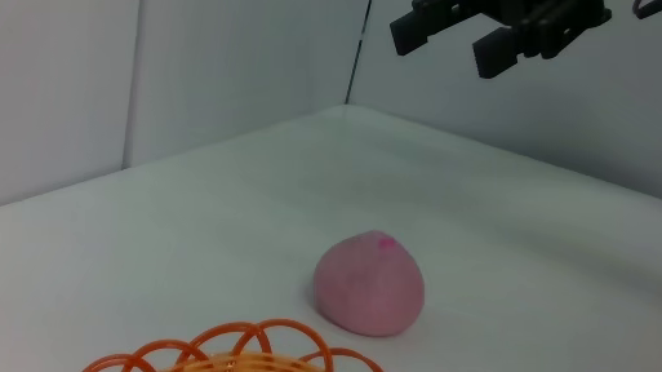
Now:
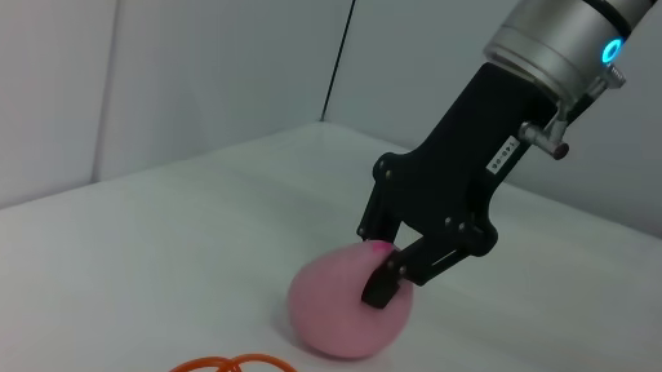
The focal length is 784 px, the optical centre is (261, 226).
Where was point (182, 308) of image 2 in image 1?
[211, 282]
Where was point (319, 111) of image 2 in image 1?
[343, 94]
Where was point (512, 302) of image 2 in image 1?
[536, 272]
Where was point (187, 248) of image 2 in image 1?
[215, 227]
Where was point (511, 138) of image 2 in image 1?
moved
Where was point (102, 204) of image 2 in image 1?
[133, 188]
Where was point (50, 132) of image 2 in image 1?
[81, 120]
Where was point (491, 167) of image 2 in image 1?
moved
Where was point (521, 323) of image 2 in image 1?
[544, 291]
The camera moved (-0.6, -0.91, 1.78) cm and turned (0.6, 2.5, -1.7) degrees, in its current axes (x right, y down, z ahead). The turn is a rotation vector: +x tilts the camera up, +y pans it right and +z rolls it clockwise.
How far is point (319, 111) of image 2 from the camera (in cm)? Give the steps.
Match in image 1: (343, 94)
Lens distortion: small
Corrected for the turn = (343, 94) rotated by (-0.6, -2.5, 1.7) degrees = (312, 105)
Parallax in x = 312 − 319 = -7 px, too small to triangulate
Depth ≈ 90.7 cm
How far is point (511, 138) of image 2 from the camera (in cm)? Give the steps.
Match in image 1: it moved, so can't triangulate
Depth ≈ 39.1 cm
